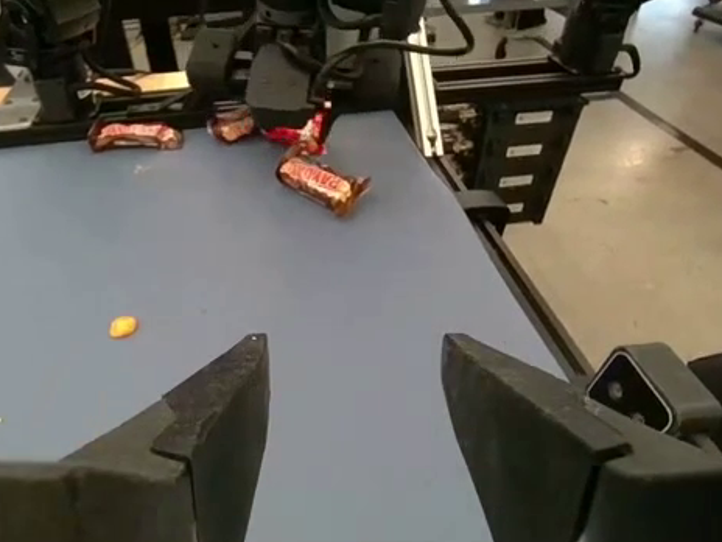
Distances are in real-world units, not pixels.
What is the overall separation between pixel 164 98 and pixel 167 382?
37.6 centimetres

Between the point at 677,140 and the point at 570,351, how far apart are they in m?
2.463

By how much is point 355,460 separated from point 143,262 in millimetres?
223

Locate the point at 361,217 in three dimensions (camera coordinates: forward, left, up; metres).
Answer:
(0.424, 0.000, 0.045)

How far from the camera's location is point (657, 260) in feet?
5.646

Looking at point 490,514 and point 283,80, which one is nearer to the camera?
point 490,514

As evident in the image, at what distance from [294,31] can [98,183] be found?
0.747ft

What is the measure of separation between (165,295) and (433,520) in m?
0.227

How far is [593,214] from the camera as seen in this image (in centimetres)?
191.1

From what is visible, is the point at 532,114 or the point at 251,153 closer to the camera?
the point at 251,153

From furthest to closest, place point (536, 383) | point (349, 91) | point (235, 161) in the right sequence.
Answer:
point (235, 161) > point (349, 91) > point (536, 383)

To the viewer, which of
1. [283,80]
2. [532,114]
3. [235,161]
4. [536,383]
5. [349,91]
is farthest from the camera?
[532,114]

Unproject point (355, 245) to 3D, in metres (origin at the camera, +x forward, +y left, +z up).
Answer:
(0.396, 0.005, 0.020)

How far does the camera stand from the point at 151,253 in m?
0.380

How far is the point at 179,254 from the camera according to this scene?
380mm

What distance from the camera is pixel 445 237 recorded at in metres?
0.407

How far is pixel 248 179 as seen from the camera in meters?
0.462

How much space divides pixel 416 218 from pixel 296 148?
0.438ft

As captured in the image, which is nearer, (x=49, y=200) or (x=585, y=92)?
(x=49, y=200)

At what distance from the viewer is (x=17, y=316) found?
32.5 centimetres

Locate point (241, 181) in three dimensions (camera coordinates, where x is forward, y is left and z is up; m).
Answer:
(0.460, 0.111, 0.083)

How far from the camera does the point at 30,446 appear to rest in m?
0.256

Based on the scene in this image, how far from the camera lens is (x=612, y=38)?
1.963 ft
